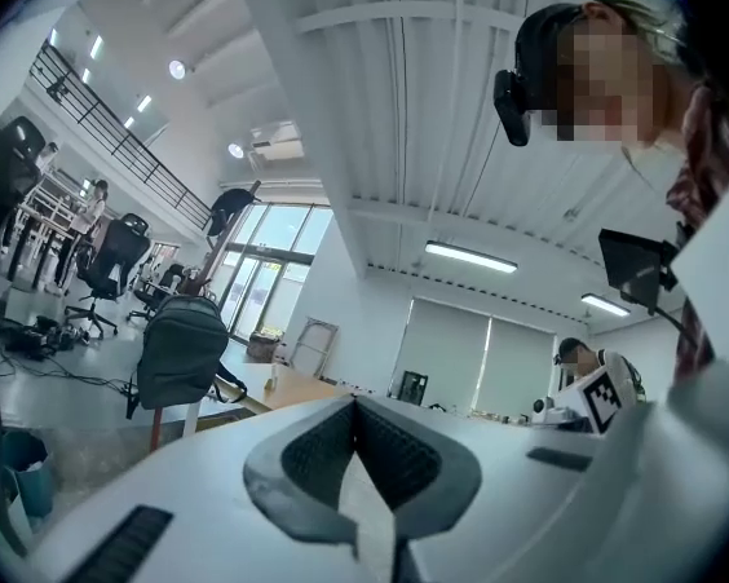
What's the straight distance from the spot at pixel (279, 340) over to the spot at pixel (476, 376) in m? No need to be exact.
approximately 4.3 m

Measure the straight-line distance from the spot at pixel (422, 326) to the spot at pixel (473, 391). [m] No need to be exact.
approximately 1.7 m

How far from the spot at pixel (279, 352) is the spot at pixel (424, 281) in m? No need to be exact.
approximately 3.5 m

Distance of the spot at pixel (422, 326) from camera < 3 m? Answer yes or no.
no

